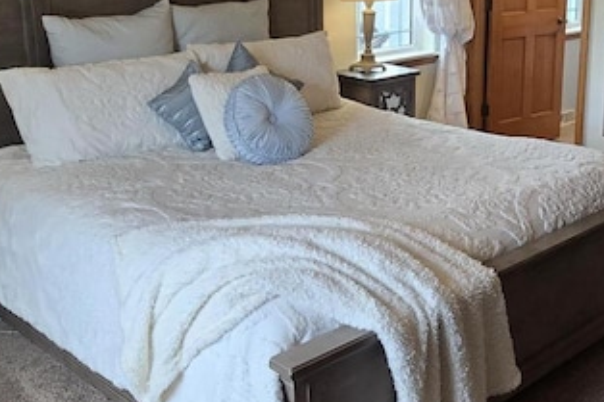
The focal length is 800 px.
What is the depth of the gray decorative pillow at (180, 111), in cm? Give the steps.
Edges: (161, 91), (212, 148)
Actual size ≈ 30.5 cm
Apparent size = √((212 − 161)² + (148 − 91)²) = 76 px
Depth = focal length × actual size / apparent size = 800 × 30.5 / 76 = 321.1 cm
